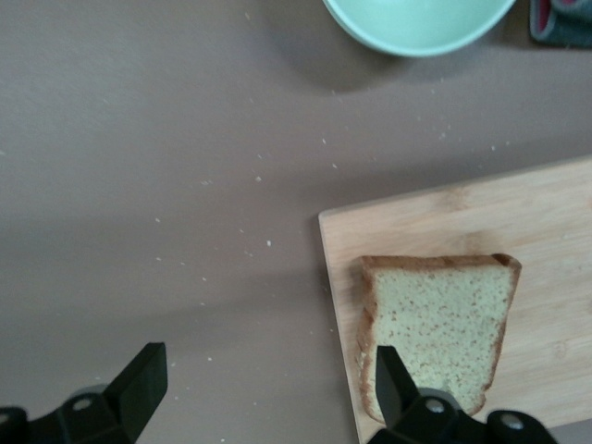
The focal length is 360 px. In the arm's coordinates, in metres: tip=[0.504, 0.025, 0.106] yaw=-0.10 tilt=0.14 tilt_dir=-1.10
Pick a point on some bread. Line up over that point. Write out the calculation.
Bread: pixel (438, 309)
Going straight down, the gripper lands at: (271, 268)
Error right in the picture ≈ 0.120 m
Error up in the picture ≈ -0.026 m
Picture right, in the arm's axes = (cos(yaw), sin(yaw)) = (cos(-0.10), sin(-0.10)) = (0.995, -0.100)
Picture up, in the arm's axes = (-sin(yaw), cos(yaw)) = (0.100, 0.995)
Move = error right × picture right + error up × picture up = 0.120 × (0.995, -0.100) + (-0.026) × (0.100, 0.995) = (0.117, -0.038) m
New position = tip + move = (0.504, 0.025) + (0.117, -0.038) = (0.621, -0.013) m
Distance to move = √(0.117² + (-0.038)²) = 0.123 m
Lined up to begin with (within 0.02 m)? 0.123 ≥ 0.02, so no
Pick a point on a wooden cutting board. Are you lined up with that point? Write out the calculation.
Wooden cutting board: pixel (531, 215)
Going straight down, the gripper lands at: (271, 268)
Error right in the picture ≈ 0.194 m
Error up in the picture ≈ 0.038 m
Picture right, in the arm's axes = (cos(yaw), sin(yaw)) = (cos(-0.10), sin(-0.10)) = (0.995, -0.100)
Picture up, in the arm's axes = (-sin(yaw), cos(yaw)) = (0.100, 0.995)
Move = error right × picture right + error up × picture up = 0.194 × (0.995, -0.100) + 0.038 × (0.100, 0.995) = (0.197, 0.018) m
New position = tip + move = (0.504, 0.025) + (0.197, 0.018) = (0.701, 0.043) m
Distance to move = √(0.197² + 0.018²) = 0.198 m
Lined up (within 0.02 m)? 0.198 ≥ 0.02, so no
